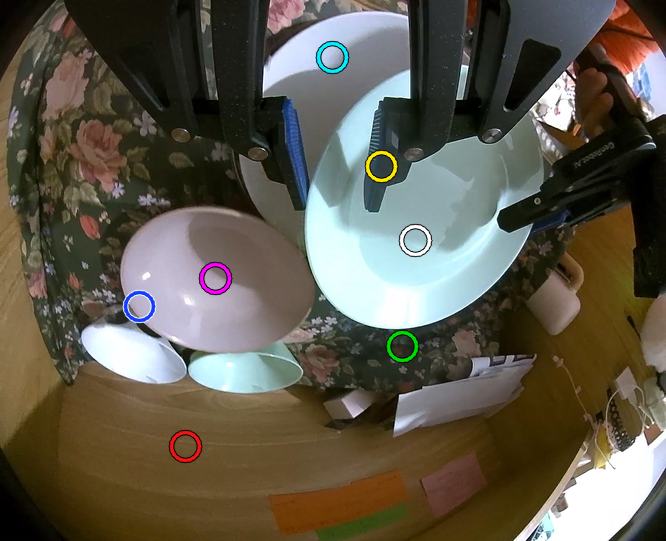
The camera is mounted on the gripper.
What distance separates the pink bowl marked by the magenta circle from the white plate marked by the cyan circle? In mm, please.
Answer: 210 millimeters
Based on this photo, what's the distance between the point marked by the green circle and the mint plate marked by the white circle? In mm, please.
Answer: 244 millimeters
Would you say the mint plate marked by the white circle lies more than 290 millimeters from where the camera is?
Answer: no
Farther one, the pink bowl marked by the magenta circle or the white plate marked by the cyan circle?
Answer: the pink bowl
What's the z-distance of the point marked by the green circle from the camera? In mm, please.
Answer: 366 millimeters
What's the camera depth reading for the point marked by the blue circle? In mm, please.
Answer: 166 millimeters
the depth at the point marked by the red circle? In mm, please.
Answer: 230 millimeters
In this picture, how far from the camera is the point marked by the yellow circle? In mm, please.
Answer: 87 millimeters
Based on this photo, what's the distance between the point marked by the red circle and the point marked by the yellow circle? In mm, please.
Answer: 383 millimeters
